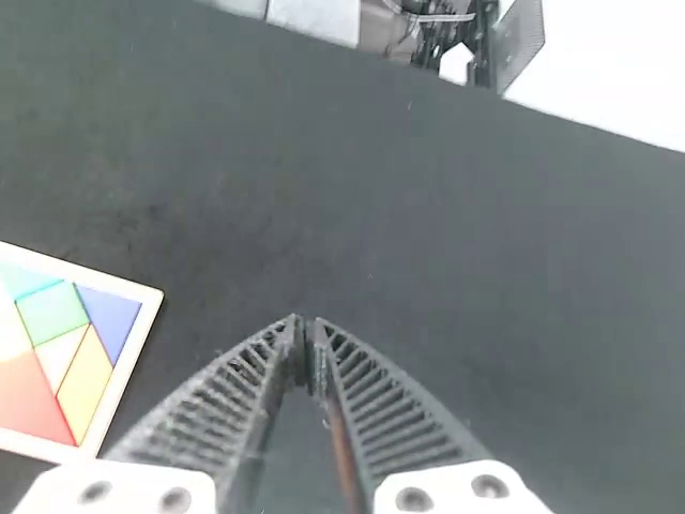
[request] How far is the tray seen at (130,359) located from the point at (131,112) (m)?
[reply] It's about 0.214 m.
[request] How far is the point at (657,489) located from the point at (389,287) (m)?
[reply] It's about 0.258 m.
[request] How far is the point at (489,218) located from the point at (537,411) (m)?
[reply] It's about 0.168 m.
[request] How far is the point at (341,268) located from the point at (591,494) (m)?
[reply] It's about 0.252 m.
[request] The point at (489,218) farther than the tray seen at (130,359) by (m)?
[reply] Around 0.117 m deeper.
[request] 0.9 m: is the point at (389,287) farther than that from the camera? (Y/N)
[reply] N.
